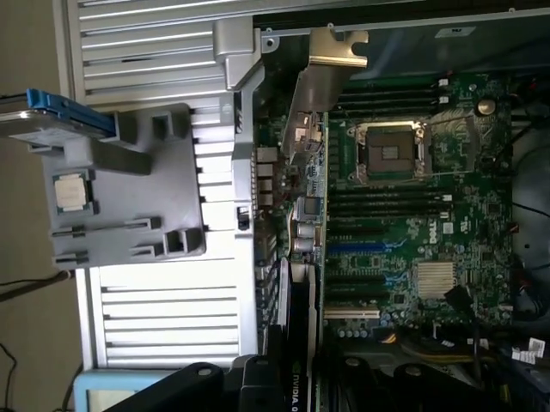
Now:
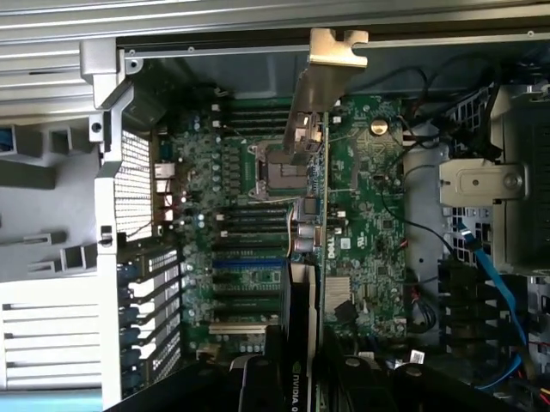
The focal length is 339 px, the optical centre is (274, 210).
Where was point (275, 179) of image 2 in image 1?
[375, 163]
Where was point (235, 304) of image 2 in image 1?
[333, 289]
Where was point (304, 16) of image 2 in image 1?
out of view
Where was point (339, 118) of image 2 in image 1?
[446, 98]
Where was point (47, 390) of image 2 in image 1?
[147, 370]
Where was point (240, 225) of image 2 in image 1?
[339, 209]
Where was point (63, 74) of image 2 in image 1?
[156, 60]
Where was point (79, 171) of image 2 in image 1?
[174, 157]
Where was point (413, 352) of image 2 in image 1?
[532, 340]
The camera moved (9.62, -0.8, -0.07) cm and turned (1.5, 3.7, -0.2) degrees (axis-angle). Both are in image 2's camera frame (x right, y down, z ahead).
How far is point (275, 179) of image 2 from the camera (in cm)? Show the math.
In image 1: (375, 163)
Lens distortion: small
Corrected for the turn = (375, 163) rotated by (-1.5, -3.7, 0.2) degrees = (351, 173)
Shift in x = 351 - 275 = 76 px
Pixels from centre = 351 - 274 = 77 px
Depth = (focal length * move right - pixels from centre * move ahead) / shift = (339 * 9.62 - 77 * (-0.07)) / 76 = (3261.18 - (-5.39)) / 76 = 3266.57 / 76 = 43.0 cm
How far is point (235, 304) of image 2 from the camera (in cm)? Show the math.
In image 1: (333, 289)
Lens distortion: small
Corrected for the turn = (333, 289) rotated by (-1.5, -3.7, 0.2) degrees = (311, 298)
Shift in x = 311 - 235 = 76 px
Pixels from centre = 311 - 274 = 37 px
Depth = (focal length * move right - pixels from centre * move ahead) / shift = (339 * 9.62 - 37 * (-0.07)) / 76 = (3261.18 - (-2.59)) / 76 = 3263.77 / 76 = 42.9 cm
